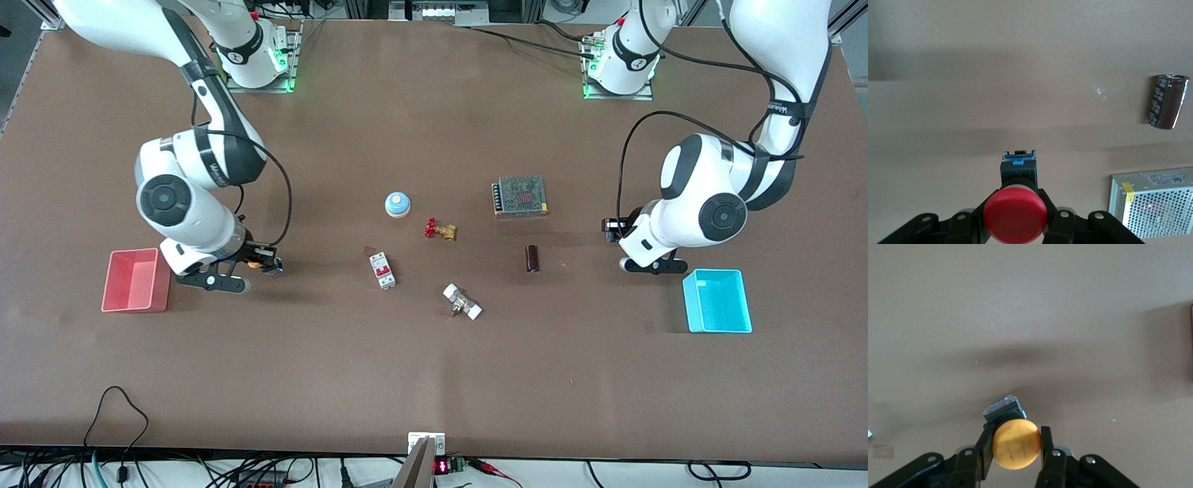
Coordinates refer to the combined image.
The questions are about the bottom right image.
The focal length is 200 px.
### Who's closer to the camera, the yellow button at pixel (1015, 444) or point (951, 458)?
point (951, 458)

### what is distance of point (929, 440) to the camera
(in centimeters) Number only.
29.2

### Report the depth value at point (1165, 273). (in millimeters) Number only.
277

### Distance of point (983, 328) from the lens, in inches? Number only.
10.7

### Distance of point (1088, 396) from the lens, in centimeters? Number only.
29.9

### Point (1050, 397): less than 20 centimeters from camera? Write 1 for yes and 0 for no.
0

